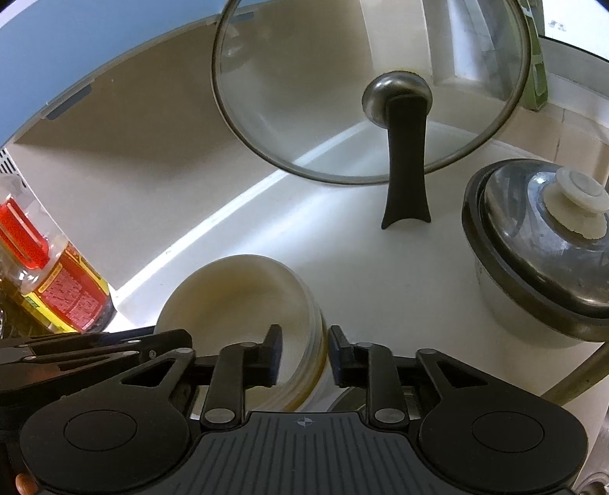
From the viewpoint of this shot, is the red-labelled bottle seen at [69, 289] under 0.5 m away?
yes
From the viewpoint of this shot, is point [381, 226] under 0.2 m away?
no
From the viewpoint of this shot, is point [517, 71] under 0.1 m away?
no
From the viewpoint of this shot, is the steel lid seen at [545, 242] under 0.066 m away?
no
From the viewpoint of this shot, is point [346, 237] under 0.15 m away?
no
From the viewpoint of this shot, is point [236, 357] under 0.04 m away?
no
